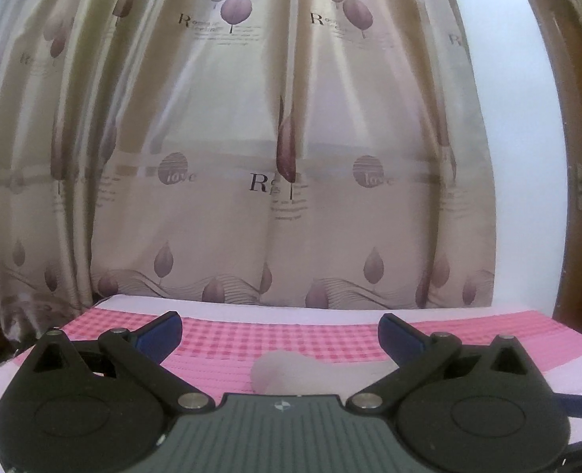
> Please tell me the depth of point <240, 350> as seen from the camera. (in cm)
about 47 cm
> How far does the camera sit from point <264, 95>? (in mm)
about 643 mm
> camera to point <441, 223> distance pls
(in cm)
about 67 cm
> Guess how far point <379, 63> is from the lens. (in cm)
about 66 cm
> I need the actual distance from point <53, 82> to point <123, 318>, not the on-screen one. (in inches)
about 27 in
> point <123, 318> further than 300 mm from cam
yes
